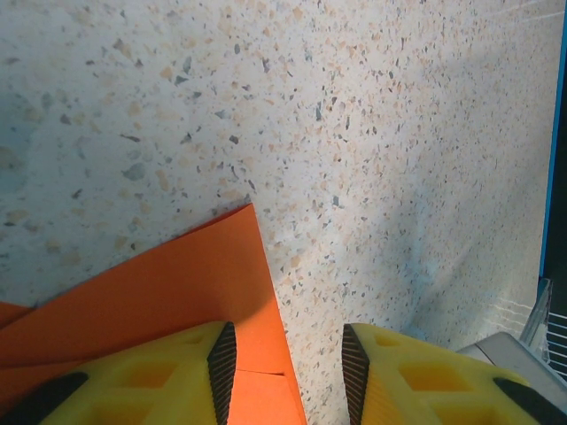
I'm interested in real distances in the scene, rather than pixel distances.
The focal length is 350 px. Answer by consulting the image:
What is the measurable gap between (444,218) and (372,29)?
0.384 feet

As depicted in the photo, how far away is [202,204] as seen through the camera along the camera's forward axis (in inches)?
3.43

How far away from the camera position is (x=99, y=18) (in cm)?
6.6

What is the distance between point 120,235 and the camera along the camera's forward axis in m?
0.074

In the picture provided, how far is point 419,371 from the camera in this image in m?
0.070

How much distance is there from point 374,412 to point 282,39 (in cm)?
9.4

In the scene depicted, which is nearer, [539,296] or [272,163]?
[272,163]

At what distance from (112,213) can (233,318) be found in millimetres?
44

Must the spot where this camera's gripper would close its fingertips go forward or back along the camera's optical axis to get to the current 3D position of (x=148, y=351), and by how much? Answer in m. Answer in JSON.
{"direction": "back", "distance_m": 0.021}

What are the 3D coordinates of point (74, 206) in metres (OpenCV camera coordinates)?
(-0.041, -0.001, 0.067)

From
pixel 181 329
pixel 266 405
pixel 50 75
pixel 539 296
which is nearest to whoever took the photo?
pixel 50 75

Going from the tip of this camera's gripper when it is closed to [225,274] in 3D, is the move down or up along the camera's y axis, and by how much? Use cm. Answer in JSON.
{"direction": "up", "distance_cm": 1.7}

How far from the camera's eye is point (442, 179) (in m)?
0.189

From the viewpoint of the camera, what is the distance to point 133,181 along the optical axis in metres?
0.074

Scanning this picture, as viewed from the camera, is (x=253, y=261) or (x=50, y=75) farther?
(x=253, y=261)

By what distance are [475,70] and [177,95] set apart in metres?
0.193

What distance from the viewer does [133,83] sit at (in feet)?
0.235

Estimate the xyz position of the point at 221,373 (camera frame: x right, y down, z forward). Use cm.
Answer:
(-1.4, 3.7, 8.0)

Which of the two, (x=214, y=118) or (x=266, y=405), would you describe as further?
(x=266, y=405)

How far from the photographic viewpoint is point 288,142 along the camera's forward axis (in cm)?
10.5

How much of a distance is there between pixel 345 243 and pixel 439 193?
0.285 ft

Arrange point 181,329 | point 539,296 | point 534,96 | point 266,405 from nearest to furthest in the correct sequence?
point 181,329 → point 266,405 → point 534,96 → point 539,296

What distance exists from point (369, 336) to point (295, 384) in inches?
2.20

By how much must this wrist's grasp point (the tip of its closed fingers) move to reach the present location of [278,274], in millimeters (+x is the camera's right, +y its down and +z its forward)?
(-3, -14, 17)

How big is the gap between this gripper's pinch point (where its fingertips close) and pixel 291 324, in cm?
2.5

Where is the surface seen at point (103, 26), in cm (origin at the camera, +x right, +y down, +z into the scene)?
(-3.5, -3.6, 6.6)

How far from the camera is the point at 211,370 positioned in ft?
0.233
